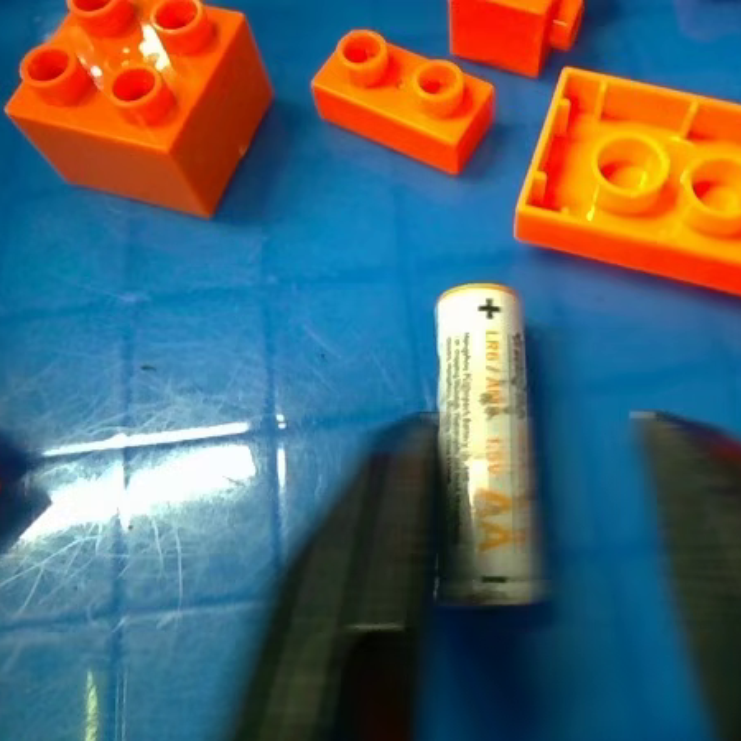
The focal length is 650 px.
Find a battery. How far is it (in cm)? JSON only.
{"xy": [491, 463], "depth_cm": 9.4}
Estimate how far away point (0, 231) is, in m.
0.125
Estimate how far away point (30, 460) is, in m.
0.109
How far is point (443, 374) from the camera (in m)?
0.104
